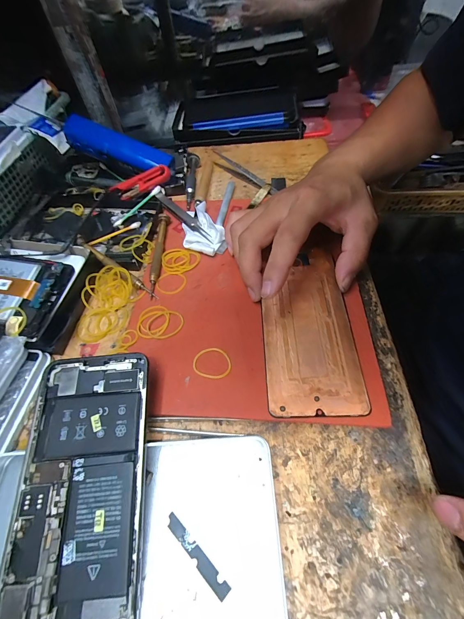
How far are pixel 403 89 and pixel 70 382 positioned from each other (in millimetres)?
470

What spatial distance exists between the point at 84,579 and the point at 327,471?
148mm

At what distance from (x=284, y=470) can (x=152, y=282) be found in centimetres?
19.1

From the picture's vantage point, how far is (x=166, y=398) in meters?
0.205

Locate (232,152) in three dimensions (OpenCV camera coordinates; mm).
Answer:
(0, -232, 407)

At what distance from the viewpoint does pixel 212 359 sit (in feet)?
0.725

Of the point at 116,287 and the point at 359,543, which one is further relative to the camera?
the point at 116,287

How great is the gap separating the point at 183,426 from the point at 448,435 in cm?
28.8

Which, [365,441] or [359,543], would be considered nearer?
[359,543]

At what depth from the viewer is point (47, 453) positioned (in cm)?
17.5

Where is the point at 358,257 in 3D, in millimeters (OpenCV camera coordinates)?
(107, -44, 234)

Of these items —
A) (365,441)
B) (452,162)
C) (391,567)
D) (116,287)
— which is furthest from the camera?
(452,162)

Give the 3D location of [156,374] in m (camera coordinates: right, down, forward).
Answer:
(-0.059, 0.051, 0.216)

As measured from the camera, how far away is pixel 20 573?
15.0 cm

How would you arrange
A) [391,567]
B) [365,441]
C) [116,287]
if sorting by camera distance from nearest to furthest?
1. [391,567]
2. [365,441]
3. [116,287]

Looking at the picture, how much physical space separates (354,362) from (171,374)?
0.139 meters

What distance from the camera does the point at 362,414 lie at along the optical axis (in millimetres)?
186

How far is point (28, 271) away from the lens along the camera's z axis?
24.7cm

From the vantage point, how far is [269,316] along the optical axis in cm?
23.2

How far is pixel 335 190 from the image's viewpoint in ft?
0.749

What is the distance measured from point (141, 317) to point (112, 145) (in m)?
0.228

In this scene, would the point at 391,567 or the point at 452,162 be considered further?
the point at 452,162

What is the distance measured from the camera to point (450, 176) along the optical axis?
1.663 ft
